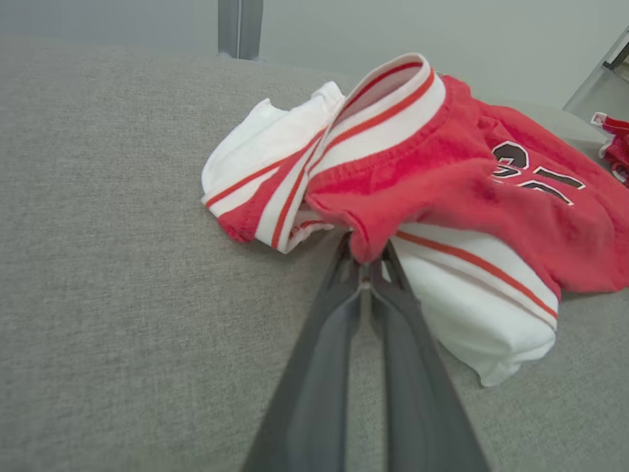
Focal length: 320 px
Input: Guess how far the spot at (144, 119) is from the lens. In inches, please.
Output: 9.1
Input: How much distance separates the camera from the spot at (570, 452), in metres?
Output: 0.153
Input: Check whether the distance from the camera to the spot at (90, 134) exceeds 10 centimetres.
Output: yes
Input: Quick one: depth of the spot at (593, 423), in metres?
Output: 0.164
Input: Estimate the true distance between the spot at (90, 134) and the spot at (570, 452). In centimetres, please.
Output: 33.3
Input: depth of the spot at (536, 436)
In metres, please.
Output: 0.154
